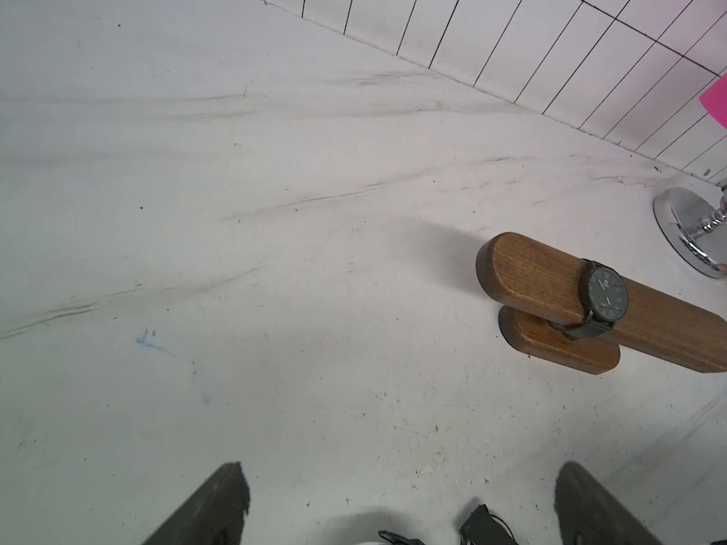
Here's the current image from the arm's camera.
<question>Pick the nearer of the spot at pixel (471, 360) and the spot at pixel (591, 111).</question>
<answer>the spot at pixel (471, 360)</answer>
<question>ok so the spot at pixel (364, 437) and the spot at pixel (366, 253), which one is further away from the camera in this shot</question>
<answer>the spot at pixel (366, 253)</answer>
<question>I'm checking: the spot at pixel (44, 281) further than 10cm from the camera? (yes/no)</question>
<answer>yes</answer>
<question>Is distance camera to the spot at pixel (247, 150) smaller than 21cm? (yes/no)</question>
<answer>no</answer>
